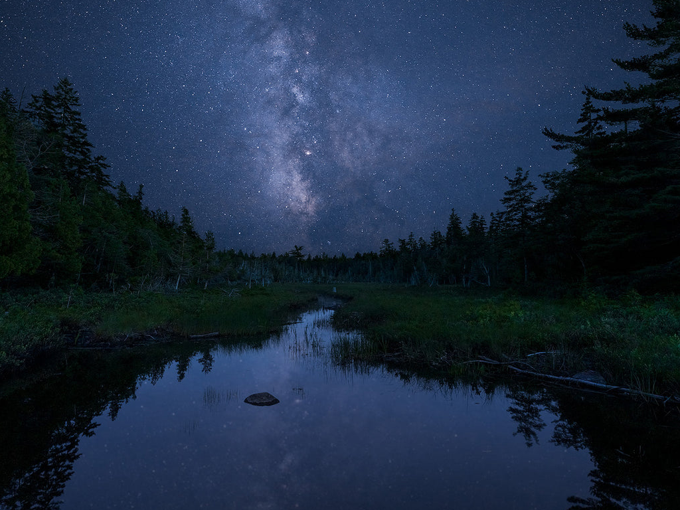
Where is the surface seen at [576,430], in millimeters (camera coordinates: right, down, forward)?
(5326, 4002, 9039)

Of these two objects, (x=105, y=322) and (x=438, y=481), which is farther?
(x=105, y=322)

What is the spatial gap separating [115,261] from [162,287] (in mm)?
6557

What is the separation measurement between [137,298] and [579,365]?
28.5 metres

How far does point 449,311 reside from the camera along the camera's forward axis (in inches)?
943

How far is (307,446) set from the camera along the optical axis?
26.6 ft

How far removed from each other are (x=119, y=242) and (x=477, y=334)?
34.4 m

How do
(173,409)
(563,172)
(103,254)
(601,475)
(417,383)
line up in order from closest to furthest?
(601,475)
(173,409)
(417,383)
(103,254)
(563,172)

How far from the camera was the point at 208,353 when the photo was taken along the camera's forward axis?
56.5ft

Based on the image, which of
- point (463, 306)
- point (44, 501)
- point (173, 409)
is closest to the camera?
point (44, 501)

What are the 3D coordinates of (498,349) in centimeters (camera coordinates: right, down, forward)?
(580, 351, 1440)

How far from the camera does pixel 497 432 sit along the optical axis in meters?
8.97

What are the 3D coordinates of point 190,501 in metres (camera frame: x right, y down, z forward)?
(-2.47, 4.00, 5.85)

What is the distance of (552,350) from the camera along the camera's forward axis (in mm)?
13773

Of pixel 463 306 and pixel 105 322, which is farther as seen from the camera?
pixel 463 306

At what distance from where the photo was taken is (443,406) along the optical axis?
10.7 m

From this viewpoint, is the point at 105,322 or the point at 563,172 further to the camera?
the point at 563,172

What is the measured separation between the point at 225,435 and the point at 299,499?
3.16m

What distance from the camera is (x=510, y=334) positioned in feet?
50.5

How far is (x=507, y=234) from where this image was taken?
181 ft

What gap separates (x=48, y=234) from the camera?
2603 cm

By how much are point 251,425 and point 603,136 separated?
30.0 meters

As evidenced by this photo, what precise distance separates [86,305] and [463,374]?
23039 mm
